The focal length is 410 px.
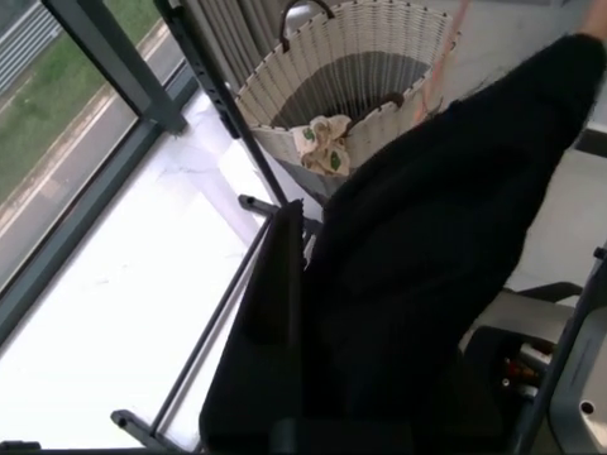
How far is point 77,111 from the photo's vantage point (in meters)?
1.391

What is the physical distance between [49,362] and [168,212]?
597 mm

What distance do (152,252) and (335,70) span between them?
2.684 feet

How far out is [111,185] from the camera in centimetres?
149.9

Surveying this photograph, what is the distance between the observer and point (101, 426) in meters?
1.141

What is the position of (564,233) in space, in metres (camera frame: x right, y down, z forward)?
(0.697, 0.016, 1.139)

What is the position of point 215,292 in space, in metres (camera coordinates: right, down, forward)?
(-0.273, 0.200, 1.261)

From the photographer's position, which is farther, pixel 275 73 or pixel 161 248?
pixel 161 248

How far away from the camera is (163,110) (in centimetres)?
150.8

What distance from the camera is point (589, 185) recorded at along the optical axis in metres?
1.184

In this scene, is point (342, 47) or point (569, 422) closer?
point (569, 422)

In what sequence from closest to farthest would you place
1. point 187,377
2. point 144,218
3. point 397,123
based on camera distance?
point 397,123 < point 187,377 < point 144,218

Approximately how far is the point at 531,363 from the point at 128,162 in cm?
140.3

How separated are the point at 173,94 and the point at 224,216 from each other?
60.2 cm

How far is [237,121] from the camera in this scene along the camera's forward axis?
877mm

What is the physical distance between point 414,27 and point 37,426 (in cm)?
150.8

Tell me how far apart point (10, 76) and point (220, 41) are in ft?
2.162

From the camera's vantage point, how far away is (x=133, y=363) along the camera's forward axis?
1.208 metres

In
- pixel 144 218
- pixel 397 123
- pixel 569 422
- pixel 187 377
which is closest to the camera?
pixel 569 422

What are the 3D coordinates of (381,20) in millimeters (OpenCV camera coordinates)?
(189, -511, 1035)

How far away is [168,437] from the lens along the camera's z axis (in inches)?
43.00

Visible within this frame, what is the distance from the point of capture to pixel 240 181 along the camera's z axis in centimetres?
143.2

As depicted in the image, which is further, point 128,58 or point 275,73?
point 128,58
